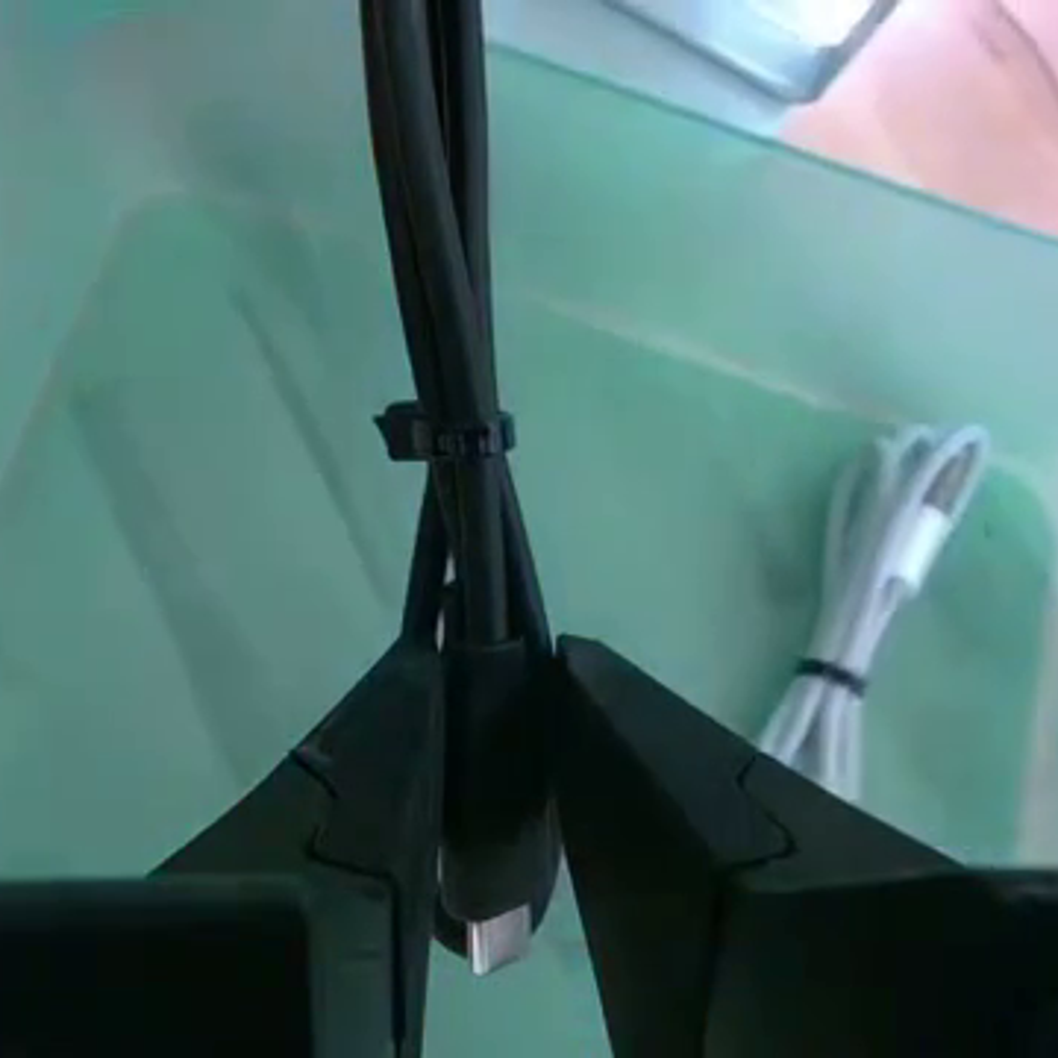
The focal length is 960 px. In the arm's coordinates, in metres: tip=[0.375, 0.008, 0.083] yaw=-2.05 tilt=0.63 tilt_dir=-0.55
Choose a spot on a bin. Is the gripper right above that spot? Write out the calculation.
Bin: at (19, 530)
Spot straight below the gripper: (510, 687)
Gap right in the picture ≈ -0.091 m
Gap up in the picture ≈ 0.042 m
Picture right, in the arm's axes = (cos(yaw), sin(yaw)) = (cos(-2.05), sin(-2.05)) = (-0.461, -0.887)
Picture up, in the arm's axes = (-sin(yaw), cos(yaw)) = (0.887, -0.461)
Move = gap right × picture right + gap up × picture up = -0.091 × (-0.461, -0.887) + 0.042 × (0.887, -0.461) = (0.079, 0.061) m
New position = tip + move = (0.375, 0.008) + (0.079, 0.061) = (0.454, 0.069) m
Distance to move = √(0.079² + 0.061²) = 0.100 m
Lined up (within 0.02 m)? 0.100 ≥ 0.02, so no
